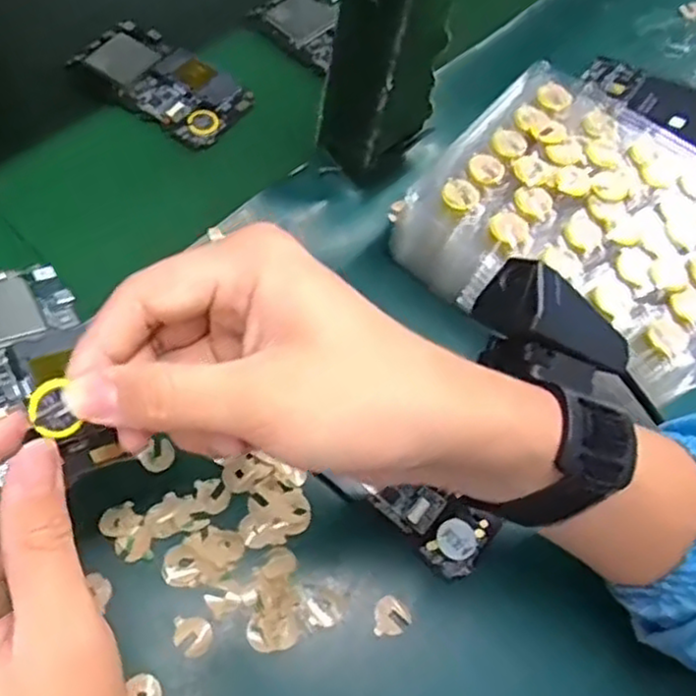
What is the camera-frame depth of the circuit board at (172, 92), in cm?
50.3
